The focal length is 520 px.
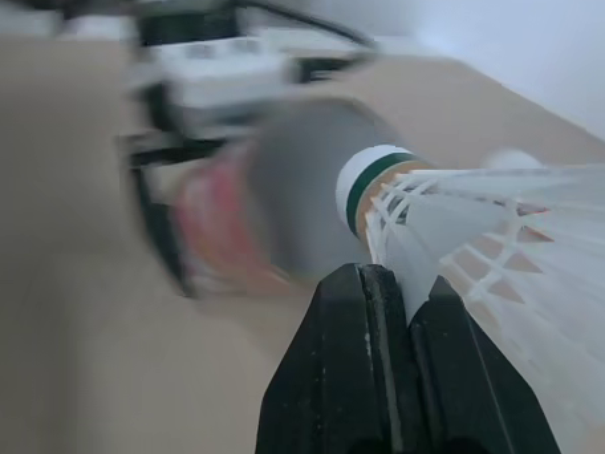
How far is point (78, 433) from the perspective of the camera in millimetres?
218

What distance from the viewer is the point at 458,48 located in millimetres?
814

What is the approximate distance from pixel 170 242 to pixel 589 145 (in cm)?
55.3

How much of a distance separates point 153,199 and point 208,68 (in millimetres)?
89

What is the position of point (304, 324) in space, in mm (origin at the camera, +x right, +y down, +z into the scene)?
(0, 14, 74)

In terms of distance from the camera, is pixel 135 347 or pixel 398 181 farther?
pixel 135 347

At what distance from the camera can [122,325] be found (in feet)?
0.886

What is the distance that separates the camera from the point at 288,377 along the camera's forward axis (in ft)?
0.215

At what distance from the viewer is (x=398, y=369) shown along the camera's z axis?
6.5 centimetres

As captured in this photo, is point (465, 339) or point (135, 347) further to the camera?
point (135, 347)

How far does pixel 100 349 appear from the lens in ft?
0.841

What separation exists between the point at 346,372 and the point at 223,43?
205mm

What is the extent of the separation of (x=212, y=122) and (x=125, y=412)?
131mm

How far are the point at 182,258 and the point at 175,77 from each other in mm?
102

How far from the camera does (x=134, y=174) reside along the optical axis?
274 mm

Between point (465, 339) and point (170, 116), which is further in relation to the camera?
point (170, 116)

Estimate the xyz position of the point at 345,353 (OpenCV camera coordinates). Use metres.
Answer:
(0.005, 0.016, 0.065)

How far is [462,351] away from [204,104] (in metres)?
0.179

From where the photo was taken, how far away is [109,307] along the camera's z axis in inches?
10.99

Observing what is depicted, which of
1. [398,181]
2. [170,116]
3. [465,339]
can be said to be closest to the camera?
[465,339]

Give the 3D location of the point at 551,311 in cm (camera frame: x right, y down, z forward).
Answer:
(5.5, 1.9, 11.2)

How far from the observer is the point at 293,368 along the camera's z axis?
0.067 m

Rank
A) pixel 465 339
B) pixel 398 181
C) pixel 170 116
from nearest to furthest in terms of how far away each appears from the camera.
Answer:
pixel 465 339 < pixel 398 181 < pixel 170 116
